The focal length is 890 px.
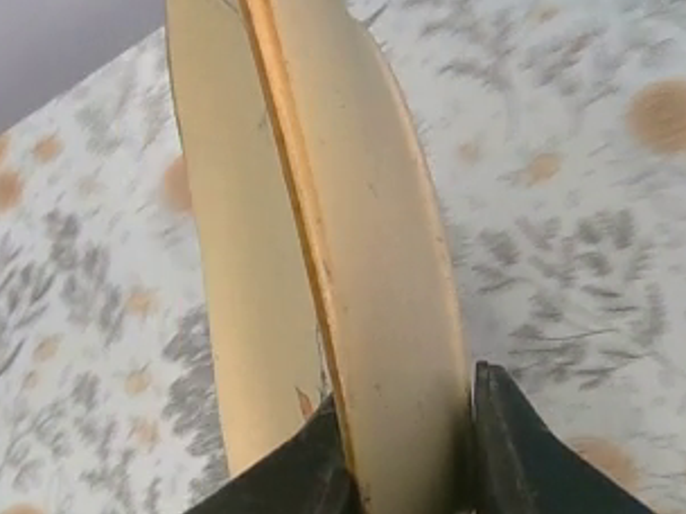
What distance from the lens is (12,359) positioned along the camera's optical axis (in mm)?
533

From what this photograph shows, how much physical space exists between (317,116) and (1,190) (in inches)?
20.28

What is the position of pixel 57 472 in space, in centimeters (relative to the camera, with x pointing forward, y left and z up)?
(49.3, 15.3, -11.6)

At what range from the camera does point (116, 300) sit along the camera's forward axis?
1.701 ft

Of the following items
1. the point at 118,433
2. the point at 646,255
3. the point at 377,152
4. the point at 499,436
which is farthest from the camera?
the point at 118,433

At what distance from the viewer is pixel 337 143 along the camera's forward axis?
0.395 feet

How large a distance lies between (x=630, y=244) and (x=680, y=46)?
110mm

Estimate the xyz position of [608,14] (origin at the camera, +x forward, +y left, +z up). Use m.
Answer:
(0.459, -0.140, 0.128)

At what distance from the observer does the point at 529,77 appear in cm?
46.4

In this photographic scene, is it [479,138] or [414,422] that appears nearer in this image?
[414,422]

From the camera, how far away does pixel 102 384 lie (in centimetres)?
50.2

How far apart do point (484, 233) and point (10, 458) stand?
29.1 cm

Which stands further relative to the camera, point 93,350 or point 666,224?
point 93,350

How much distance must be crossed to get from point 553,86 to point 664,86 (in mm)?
56

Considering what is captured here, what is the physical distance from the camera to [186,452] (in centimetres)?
46.6

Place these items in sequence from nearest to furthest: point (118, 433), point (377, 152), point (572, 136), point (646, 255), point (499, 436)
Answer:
point (499, 436) < point (377, 152) < point (646, 255) < point (572, 136) < point (118, 433)

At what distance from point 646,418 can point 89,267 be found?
0.328 metres

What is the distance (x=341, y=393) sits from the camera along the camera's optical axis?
0.104 meters

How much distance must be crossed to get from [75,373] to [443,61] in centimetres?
26.9

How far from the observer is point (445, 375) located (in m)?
0.128

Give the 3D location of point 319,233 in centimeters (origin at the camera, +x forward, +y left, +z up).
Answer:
(10.9, 0.3, 0.3)

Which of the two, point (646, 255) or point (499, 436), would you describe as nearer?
point (499, 436)

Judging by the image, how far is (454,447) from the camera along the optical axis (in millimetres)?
126
